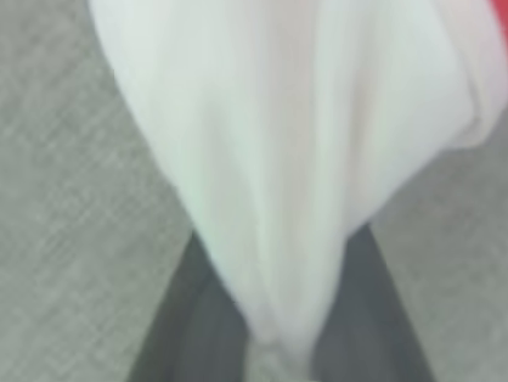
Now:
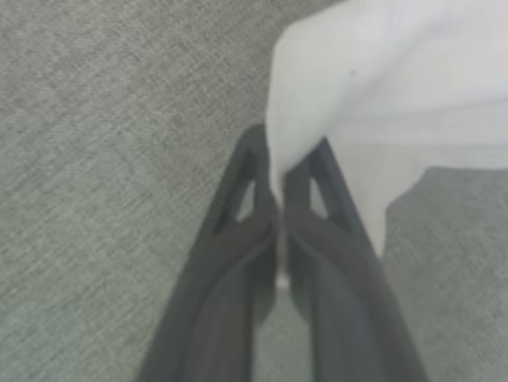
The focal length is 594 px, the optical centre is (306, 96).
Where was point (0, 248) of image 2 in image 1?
[44, 201]
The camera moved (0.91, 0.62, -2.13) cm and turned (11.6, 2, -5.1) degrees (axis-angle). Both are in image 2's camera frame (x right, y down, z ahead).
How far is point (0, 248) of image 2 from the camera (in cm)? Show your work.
Match in image 1: (44, 201)
Lens distortion: small
With the camera's turn undone = (44, 201) rotated by (-11.6, -2, 5.1) degrees = (-11, 307)
Shift in y = 307 − 248 = 59 px
Pixels from centre = 307 − 96 = 211 px
Depth = (focal length × move down − pixels from centre × move ahead) ÷ shift = (594 × 0.62 − 211 × (-2.13)) ÷ 59 = (368.28 − (-449.43)) ÷ 59 = 817.71 ÷ 59 = 13.9 cm
